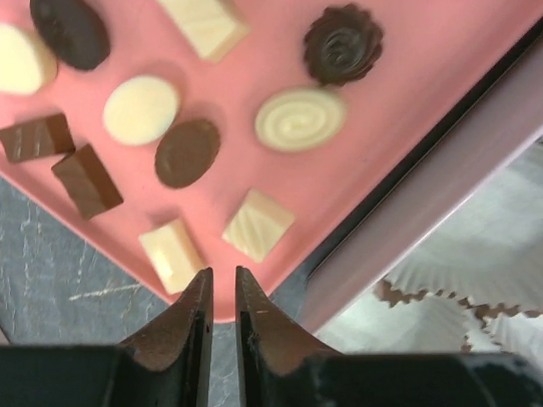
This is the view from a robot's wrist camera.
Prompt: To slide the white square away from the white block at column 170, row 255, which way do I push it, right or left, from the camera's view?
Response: right

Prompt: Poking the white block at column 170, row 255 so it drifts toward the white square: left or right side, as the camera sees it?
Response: left

